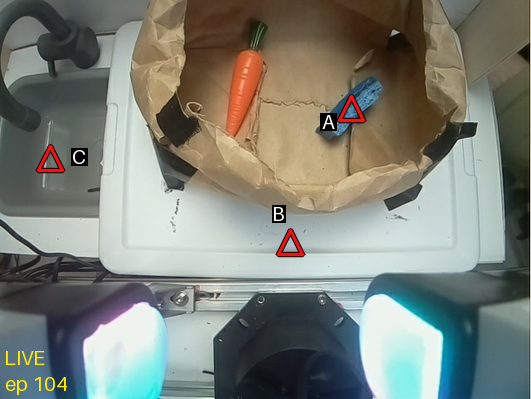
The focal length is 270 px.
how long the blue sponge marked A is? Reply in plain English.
7.4 cm, roughly.
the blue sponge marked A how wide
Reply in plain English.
I'd put it at 2.6 cm.
